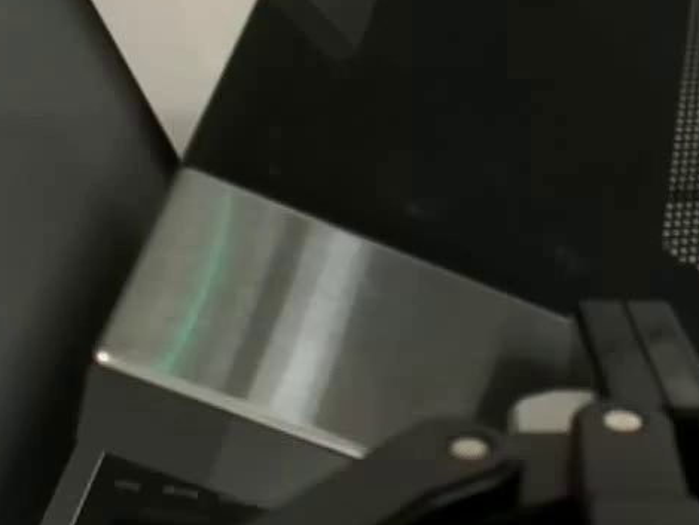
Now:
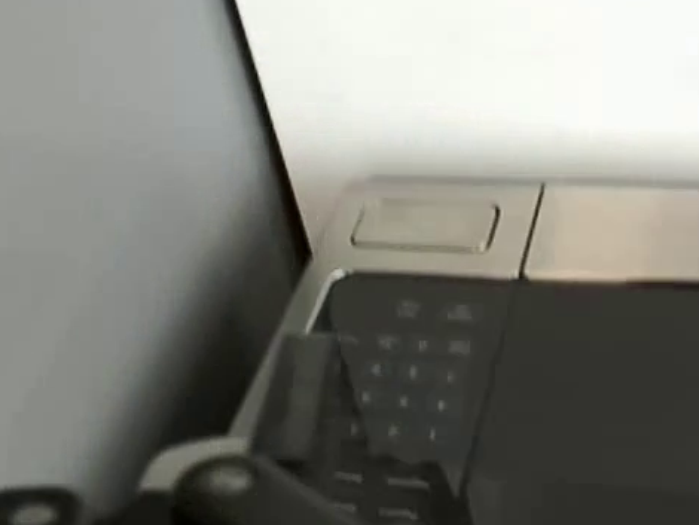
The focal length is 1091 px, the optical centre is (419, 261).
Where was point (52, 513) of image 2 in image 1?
on the gripper
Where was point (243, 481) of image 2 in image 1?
on the gripper
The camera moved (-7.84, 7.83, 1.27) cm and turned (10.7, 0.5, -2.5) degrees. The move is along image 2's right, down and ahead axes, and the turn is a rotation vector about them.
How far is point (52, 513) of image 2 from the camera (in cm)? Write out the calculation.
Match in image 1: it moves with the camera, so can't triangulate
Estimated depth ≈ 10.7 cm
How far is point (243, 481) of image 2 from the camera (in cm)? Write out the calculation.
Match in image 1: it moves with the camera, so can't triangulate
Estimated depth ≈ 11.4 cm
